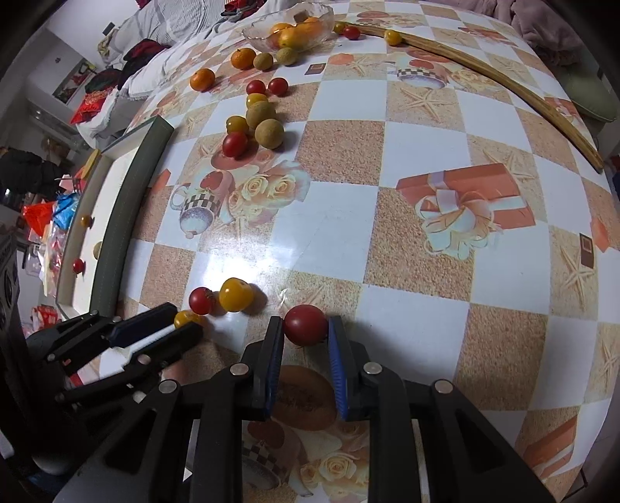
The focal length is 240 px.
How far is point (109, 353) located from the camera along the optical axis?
195 mm

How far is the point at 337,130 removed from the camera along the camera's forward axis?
167 millimetres

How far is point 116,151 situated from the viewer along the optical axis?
0.29m

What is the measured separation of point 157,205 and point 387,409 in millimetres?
267

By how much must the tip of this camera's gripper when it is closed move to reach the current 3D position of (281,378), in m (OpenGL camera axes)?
(-0.016, -0.035, -0.008)

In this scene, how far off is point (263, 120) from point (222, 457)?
0.22 meters

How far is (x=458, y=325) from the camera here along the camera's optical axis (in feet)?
0.37

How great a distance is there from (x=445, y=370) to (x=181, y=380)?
191 mm

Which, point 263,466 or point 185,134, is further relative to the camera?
point 185,134

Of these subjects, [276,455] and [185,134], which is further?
[185,134]

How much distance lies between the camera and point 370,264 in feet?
0.45

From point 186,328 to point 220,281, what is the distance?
4.5cm

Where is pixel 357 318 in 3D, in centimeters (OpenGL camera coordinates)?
(3.0, -3.1, -13.2)

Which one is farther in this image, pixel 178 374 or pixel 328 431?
pixel 178 374

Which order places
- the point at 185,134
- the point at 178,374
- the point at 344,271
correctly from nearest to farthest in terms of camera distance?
the point at 344,271
the point at 178,374
the point at 185,134

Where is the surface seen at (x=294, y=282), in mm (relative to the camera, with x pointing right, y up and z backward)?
(-6, -11, -149)

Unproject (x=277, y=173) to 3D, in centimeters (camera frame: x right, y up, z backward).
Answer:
(-2.0, 7.0, -17.3)

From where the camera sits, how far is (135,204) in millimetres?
224

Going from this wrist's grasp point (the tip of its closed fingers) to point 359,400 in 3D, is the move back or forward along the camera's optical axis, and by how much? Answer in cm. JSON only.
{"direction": "back", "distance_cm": 6.2}

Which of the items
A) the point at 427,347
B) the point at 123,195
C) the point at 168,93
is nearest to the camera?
the point at 427,347

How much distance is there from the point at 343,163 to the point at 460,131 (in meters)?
0.10

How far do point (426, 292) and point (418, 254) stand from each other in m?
0.02

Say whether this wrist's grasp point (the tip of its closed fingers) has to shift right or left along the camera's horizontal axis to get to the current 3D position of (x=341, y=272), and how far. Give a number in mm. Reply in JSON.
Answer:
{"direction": "right", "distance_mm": 21}

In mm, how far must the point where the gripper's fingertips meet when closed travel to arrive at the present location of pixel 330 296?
25

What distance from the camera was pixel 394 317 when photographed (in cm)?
12.5

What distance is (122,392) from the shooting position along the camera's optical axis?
79mm

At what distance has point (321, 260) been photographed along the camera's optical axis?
0.15 meters
